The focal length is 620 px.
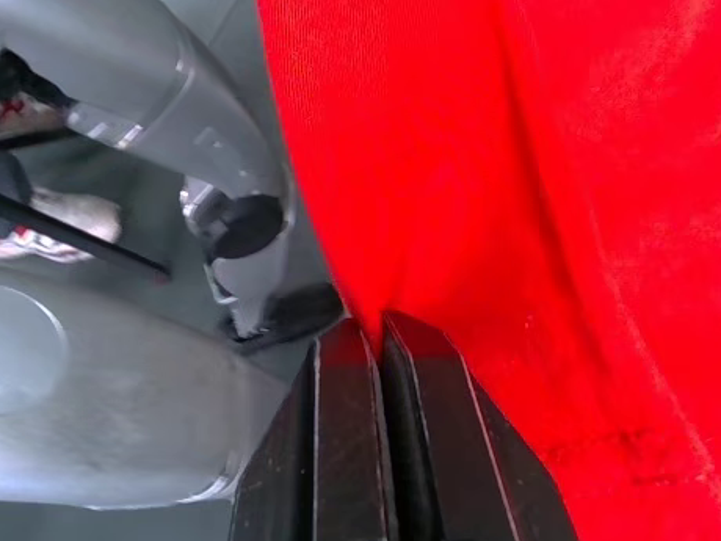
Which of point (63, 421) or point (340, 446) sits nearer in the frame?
point (340, 446)

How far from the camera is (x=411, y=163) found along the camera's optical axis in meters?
0.10

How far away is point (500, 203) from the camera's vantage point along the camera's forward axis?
0.10 meters

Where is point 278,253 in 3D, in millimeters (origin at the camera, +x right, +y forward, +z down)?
(-87, 647, -18)

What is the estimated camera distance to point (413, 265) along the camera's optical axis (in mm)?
103

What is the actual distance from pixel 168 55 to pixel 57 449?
281 mm

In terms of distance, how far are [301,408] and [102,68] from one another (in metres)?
0.38

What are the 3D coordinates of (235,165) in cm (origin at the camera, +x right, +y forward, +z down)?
(-10.9, 53.1, -9.1)

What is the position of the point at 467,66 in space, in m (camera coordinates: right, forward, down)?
(0.018, 0.104, -0.034)

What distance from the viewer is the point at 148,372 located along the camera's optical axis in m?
0.30

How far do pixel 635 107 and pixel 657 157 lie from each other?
0.033 ft

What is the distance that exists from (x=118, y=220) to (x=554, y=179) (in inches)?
33.88

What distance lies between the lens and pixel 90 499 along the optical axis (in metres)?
0.27

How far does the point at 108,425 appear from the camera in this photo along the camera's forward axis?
0.27 metres

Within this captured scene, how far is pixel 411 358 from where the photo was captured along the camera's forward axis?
0.08m

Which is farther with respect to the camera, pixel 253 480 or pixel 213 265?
pixel 213 265

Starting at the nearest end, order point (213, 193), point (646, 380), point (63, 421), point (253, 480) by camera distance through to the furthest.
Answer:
point (253, 480) < point (646, 380) < point (63, 421) < point (213, 193)

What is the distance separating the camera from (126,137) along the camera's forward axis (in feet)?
1.45

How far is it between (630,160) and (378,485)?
0.252 feet

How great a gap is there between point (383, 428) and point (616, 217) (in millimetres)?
62

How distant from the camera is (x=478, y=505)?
0.06m

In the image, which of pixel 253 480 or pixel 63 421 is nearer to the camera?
pixel 253 480

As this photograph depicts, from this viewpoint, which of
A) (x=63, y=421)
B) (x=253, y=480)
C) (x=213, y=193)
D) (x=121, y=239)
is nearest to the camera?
(x=253, y=480)
